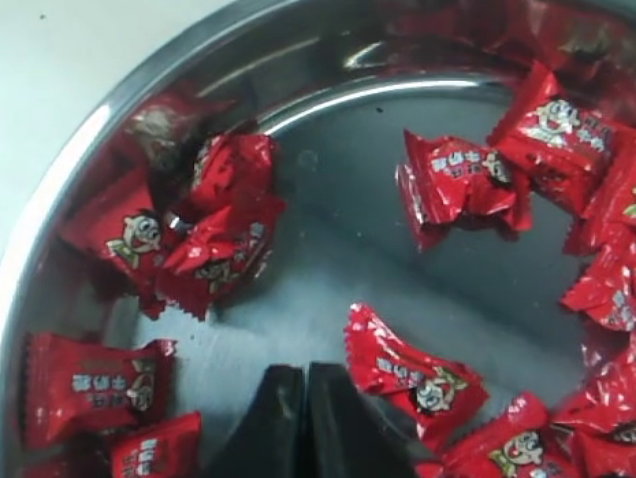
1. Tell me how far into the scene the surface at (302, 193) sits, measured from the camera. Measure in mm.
It's 213 mm away.
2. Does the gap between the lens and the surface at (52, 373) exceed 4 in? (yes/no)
yes
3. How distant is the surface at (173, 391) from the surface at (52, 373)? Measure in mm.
37 mm or so.
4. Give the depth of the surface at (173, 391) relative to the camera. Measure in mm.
I'd say 200 mm.
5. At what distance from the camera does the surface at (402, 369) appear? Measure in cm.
Looks like 17.8 cm.
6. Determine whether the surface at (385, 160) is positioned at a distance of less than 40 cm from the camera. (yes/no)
yes
